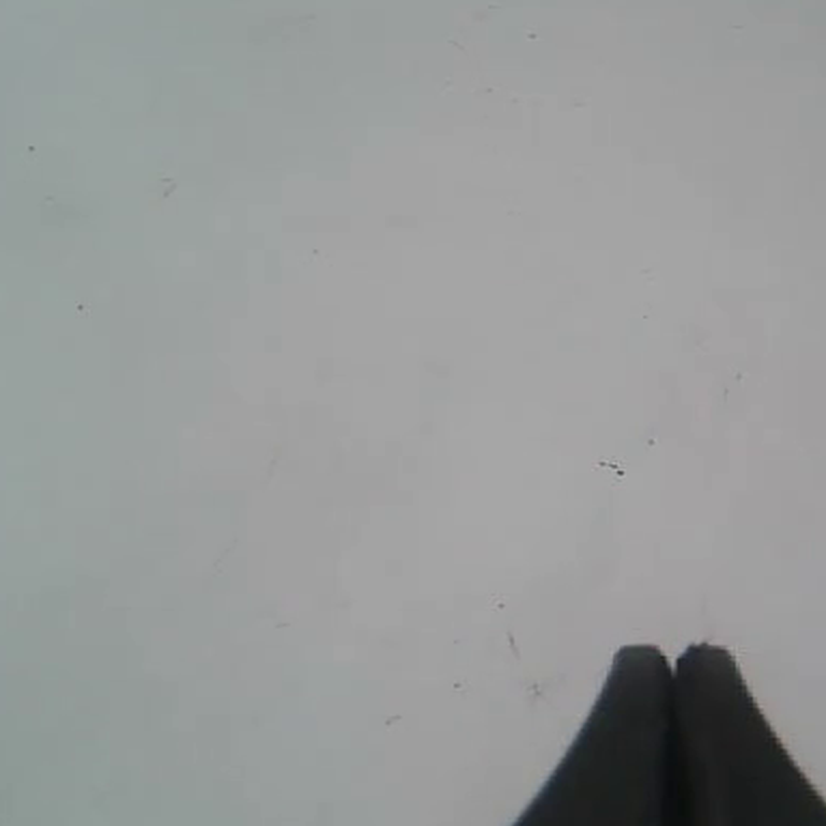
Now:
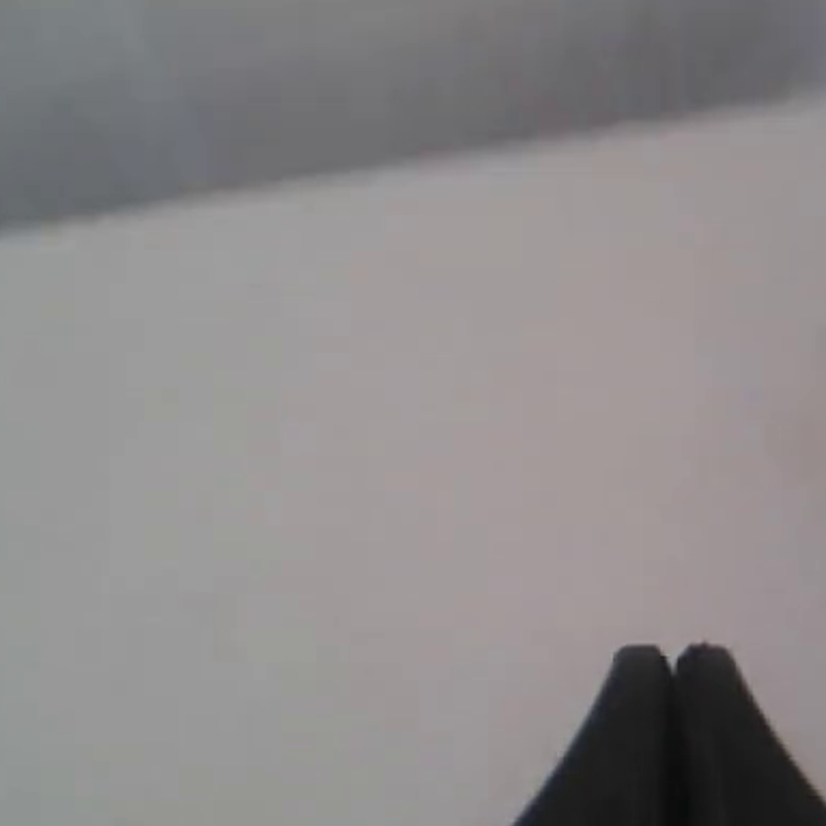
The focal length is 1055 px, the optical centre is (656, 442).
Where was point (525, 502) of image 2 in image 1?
[733, 215]
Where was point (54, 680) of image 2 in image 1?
[266, 254]
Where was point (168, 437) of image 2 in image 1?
[406, 111]
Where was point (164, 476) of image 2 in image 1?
[397, 136]
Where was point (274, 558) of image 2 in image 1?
[485, 209]
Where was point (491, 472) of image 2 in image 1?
[704, 188]
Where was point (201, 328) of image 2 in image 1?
[452, 42]
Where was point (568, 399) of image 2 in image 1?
[791, 149]
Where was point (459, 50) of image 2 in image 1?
out of view
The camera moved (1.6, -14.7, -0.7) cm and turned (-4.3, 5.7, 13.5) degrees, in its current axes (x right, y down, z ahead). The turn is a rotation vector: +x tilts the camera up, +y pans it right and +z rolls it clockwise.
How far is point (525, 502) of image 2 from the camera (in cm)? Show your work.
Same point in image 1: (733, 215)
Lens distortion: small
With the camera's turn undone = (733, 215) rotated by (4.3, -5.7, -13.5) degrees = (564, 132)
Shift in y = 132 − 502 = -370 px
Pixels from centre = 132 − 442 = -310 px
Depth = (focal length × move down − pixels from centre × move ahead) / shift = (1055 × (-14.7) − (-310) × (-0.7)) / (-370) = (-15508.5 − 217) / (-370) = -15725.5 / (-370) = 42.5 cm
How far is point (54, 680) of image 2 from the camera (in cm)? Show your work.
Same point in image 1: (266, 254)
Lens distortion: too large to triangulate
Depth ≈ 39.1 cm
